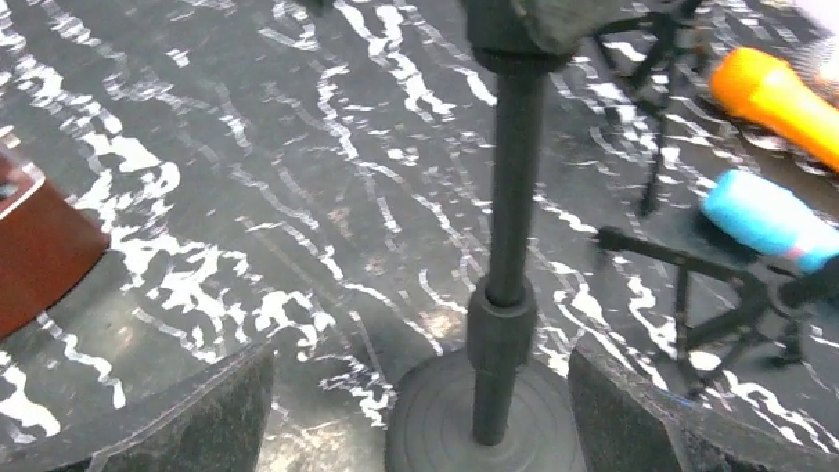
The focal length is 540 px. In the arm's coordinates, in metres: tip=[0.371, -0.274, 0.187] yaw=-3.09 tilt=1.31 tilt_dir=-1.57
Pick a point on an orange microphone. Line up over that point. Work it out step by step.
Orange microphone: at (752, 83)
Going straight down, the gripper lands at: (361, 450)
Gap right in the picture ≈ 0.286 m
Gap up in the picture ≈ 0.280 m
Picture right, in the arm's axes = (cos(yaw), sin(yaw)) = (cos(-3.09), sin(-3.09)) = (-0.999, -0.052)
Picture up, in the arm's axes = (-sin(yaw), cos(yaw)) = (0.052, -0.999)
Move = gap right · picture right + gap up · picture up = 0.286 · (-0.999, -0.052) + 0.280 · (0.052, -0.999) = (-0.271, -0.295) m
New position = tip + move = (0.371, -0.274) + (-0.271, -0.295) = (0.100, -0.569) m
Distance to move = √((-0.271)² + (-0.295)²) = 0.401 m
Already lined up (within 0.02 m)? 0.401 ≥ 0.02, so no
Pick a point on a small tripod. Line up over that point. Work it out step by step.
Small tripod: at (777, 295)
Going straight down, the gripper lands at: (361, 450)
Gap right in the picture ≈ 0.194 m
Gap up in the picture ≈ 0.065 m
Picture right, in the arm's axes = (cos(yaw), sin(yaw)) = (cos(-3.09), sin(-3.09)) = (-0.999, -0.052)
Picture up, in the arm's axes = (-sin(yaw), cos(yaw)) = (0.052, -0.999)
Move = gap right · picture right + gap up · picture up = 0.194 · (-0.999, -0.052) + 0.065 · (0.052, -0.999) = (-0.190, -0.075) m
New position = tip + move = (0.371, -0.274) + (-0.190, -0.075) = (0.181, -0.349) m
Distance to move = √((-0.190)² + (-0.075)²) = 0.204 m
Already lined up (within 0.02 m)? 0.204 ≥ 0.02, so no
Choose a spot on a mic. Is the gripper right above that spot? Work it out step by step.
Mic: at (759, 212)
Going straight down, the gripper lands at: (361, 450)
Gap right in the picture ≈ 0.263 m
Gap up in the picture ≈ 0.162 m
Picture right, in the arm's axes = (cos(yaw), sin(yaw)) = (cos(-3.09), sin(-3.09)) = (-0.999, -0.052)
Picture up, in the arm's axes = (-sin(yaw), cos(yaw)) = (0.052, -0.999)
Move = gap right · picture right + gap up · picture up = 0.263 · (-0.999, -0.052) + 0.162 · (0.052, -0.999) = (-0.254, -0.176) m
New position = tip + move = (0.371, -0.274) + (-0.254, -0.176) = (0.117, -0.450) m
Distance to move = √((-0.254)² + (-0.176)²) = 0.309 m
Lined up (within 0.02 m)? 0.309 ≥ 0.02, so no
